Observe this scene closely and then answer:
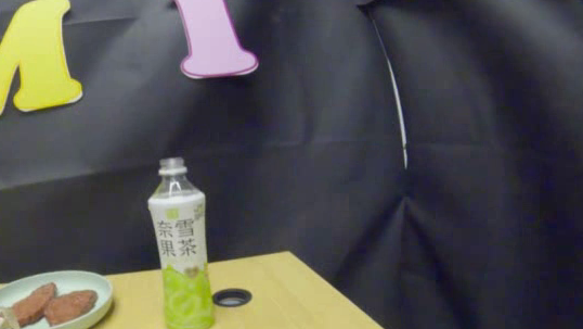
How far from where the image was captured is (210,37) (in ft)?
2.214

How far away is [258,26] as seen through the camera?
2.369 feet

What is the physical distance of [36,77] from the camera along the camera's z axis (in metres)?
0.541

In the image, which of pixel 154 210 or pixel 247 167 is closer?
pixel 154 210

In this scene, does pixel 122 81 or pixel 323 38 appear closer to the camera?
pixel 122 81

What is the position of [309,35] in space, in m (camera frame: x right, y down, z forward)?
(0.070, -0.341, 0.767)

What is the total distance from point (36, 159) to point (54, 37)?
0.997 ft

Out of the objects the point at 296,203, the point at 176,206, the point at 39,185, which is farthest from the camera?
the point at 296,203

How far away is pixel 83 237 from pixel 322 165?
518mm

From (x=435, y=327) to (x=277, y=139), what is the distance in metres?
0.595

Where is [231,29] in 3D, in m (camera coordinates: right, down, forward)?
(-0.098, -0.331, 0.692)

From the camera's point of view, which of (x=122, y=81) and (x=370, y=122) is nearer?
(x=122, y=81)

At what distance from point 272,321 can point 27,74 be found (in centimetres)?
67.3

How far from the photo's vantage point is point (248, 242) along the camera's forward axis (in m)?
0.689

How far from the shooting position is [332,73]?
777 mm

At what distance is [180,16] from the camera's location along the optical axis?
25.94 inches

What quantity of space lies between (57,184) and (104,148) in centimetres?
12.2

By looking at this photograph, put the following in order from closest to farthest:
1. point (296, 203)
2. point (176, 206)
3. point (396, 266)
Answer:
point (176, 206) → point (296, 203) → point (396, 266)

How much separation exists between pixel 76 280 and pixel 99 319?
0.422ft

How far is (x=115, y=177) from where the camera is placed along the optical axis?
0.594m

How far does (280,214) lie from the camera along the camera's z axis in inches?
28.19

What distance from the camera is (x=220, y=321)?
1.163 ft

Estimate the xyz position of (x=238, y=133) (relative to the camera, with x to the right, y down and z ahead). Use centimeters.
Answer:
(-10.1, -7.1, 69.1)
